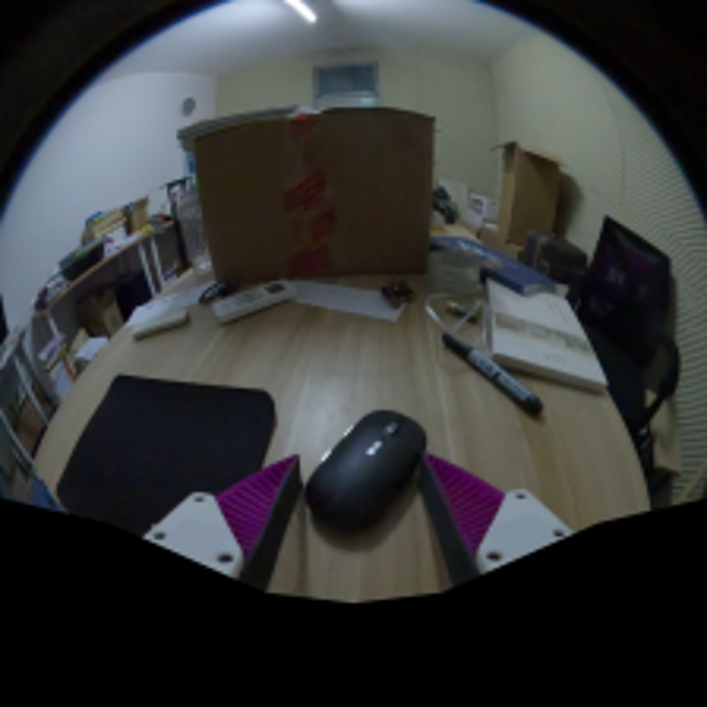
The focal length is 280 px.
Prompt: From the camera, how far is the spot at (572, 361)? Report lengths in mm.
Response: 262

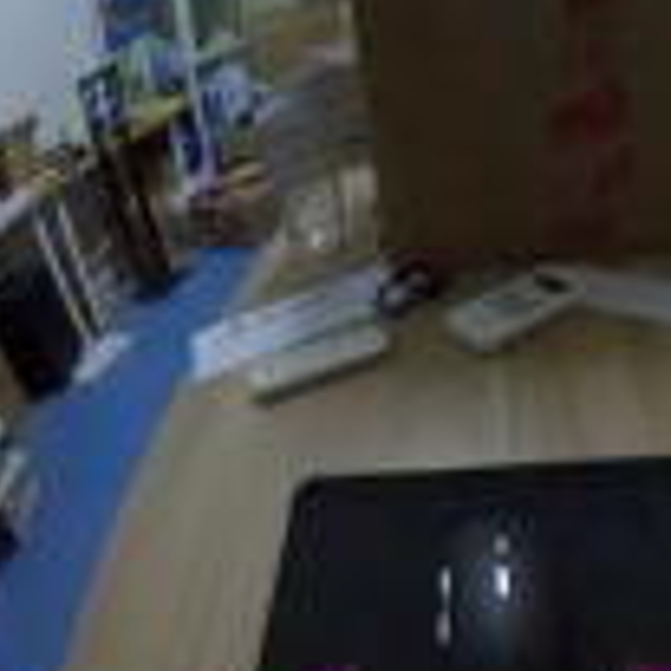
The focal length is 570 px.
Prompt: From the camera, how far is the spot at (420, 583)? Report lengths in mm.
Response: 280

